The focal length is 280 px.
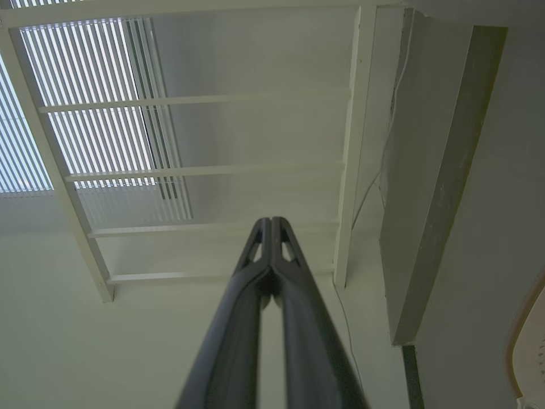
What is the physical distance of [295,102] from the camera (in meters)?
0.949

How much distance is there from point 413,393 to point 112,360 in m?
1.008

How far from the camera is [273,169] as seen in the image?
2.594ft

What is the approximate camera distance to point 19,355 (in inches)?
35.41

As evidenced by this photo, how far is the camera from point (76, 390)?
864 mm

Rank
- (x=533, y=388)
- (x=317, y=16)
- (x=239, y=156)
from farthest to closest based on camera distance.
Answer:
1. (x=239, y=156)
2. (x=317, y=16)
3. (x=533, y=388)

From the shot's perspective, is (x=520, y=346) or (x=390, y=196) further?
(x=390, y=196)

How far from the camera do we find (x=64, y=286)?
3.241 feet

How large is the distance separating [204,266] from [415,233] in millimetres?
705

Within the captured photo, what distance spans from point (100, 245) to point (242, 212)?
56.0 centimetres

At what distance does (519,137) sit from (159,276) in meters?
1.045

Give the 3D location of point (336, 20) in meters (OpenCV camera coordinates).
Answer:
(0.200, -0.568, 0.848)

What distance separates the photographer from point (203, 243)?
1043 mm

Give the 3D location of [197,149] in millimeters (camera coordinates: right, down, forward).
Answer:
(-275, -203, 1016)

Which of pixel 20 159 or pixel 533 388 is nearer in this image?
pixel 533 388

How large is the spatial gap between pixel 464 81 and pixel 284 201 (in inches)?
26.68

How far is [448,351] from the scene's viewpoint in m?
0.773

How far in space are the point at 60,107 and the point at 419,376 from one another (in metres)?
1.368

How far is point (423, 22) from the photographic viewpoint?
68.2 cm

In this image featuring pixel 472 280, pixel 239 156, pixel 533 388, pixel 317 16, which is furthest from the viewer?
pixel 239 156

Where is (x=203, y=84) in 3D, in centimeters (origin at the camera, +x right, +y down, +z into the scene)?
(-23.1, -40.2, 91.7)

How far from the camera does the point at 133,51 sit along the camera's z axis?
28.74 inches

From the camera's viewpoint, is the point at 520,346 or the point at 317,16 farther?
the point at 317,16
